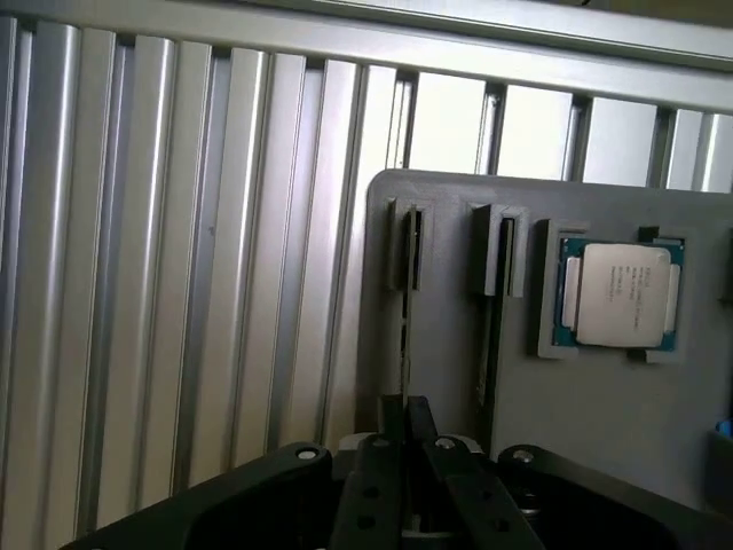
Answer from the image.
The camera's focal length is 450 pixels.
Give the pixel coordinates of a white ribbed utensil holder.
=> This image doesn't seem to have a white ribbed utensil holder in it.
Give me the depth of the gray holder at x=597, y=435. A rough figure will do.
=> That's 20 centimetres.
